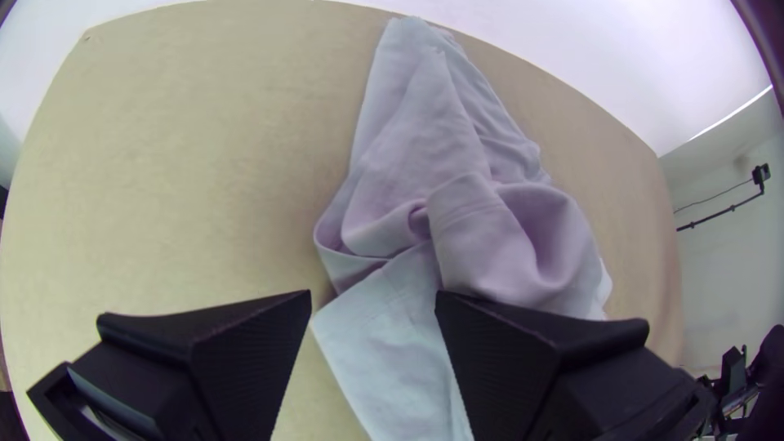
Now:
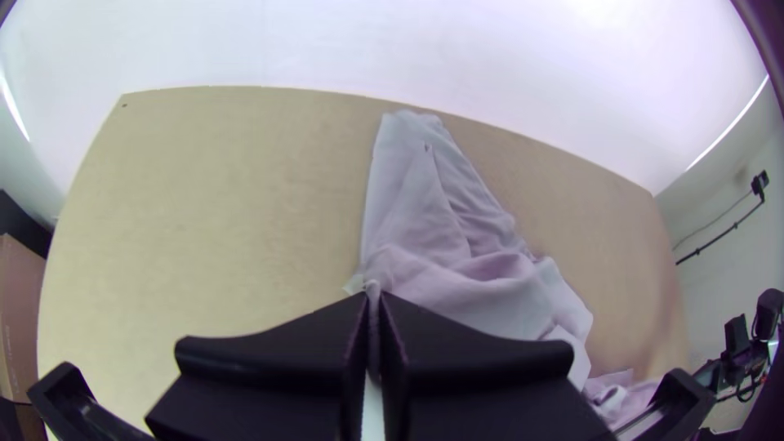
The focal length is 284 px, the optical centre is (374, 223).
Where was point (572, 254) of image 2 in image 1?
[589, 200]
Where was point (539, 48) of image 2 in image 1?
out of view
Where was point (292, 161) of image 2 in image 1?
[272, 67]
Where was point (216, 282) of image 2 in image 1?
[172, 218]
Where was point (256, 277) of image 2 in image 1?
[219, 207]
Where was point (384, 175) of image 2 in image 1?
[385, 82]
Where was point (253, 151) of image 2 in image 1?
[225, 59]
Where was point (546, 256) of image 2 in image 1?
[565, 197]
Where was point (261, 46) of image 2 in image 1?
out of view
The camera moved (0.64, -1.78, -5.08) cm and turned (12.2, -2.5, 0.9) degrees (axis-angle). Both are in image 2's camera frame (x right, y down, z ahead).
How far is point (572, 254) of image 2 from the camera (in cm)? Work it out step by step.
Match in image 1: (589, 200)
Lens distortion: too large to triangulate
Depth by eye ≈ 30.3 cm
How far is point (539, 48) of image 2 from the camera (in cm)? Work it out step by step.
Match in image 1: out of view, so can't triangulate
Depth by eye ≈ 26.5 cm
